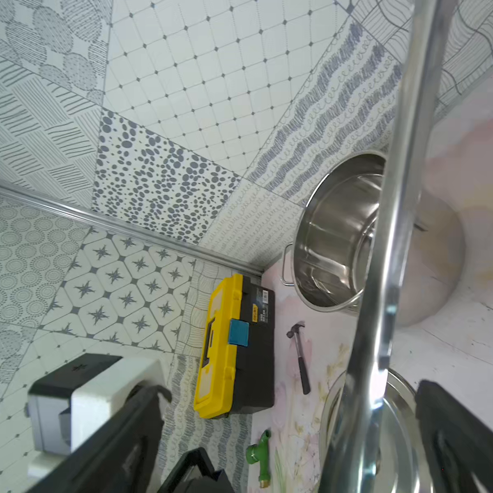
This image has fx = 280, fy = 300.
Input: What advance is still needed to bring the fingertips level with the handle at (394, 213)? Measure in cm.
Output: Around 1.6 centimetres
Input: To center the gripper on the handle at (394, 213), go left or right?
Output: Right
